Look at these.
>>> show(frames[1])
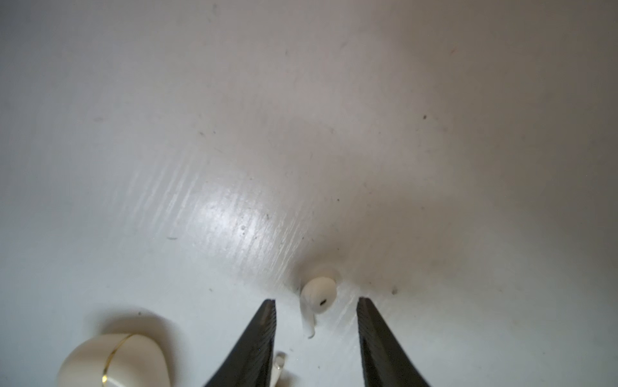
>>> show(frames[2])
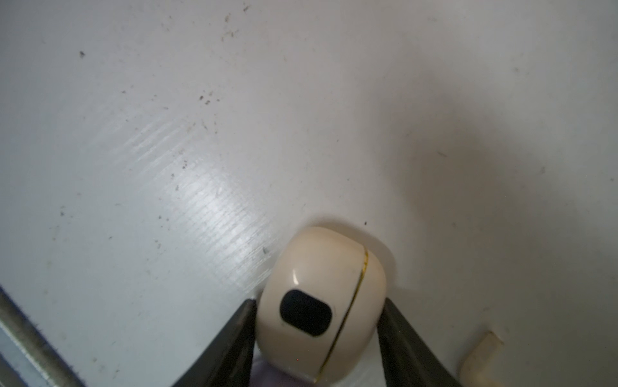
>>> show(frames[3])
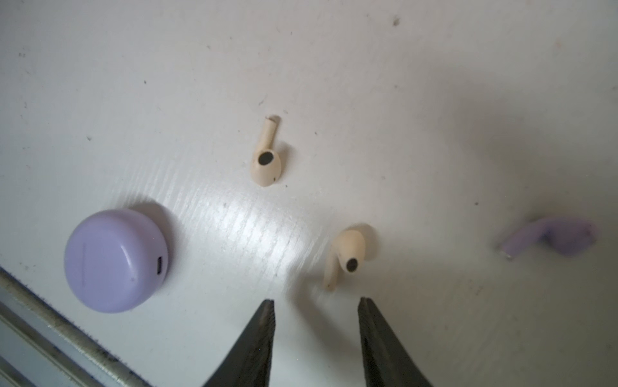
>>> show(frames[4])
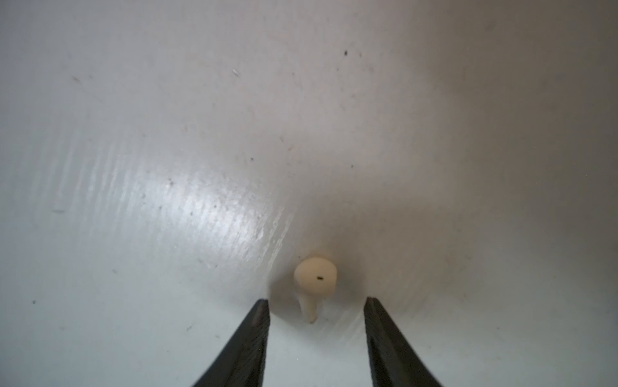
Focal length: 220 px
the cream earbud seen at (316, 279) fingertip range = 0.012 metres
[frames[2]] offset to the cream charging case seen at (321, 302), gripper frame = right: 0.003 metres / up: 0.017 metres / back: 0.009 metres
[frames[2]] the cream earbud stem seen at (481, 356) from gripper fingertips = 0.081 metres
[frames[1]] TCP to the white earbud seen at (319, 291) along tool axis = 0.012 metres
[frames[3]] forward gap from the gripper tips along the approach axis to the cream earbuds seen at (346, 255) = 0.013 metres
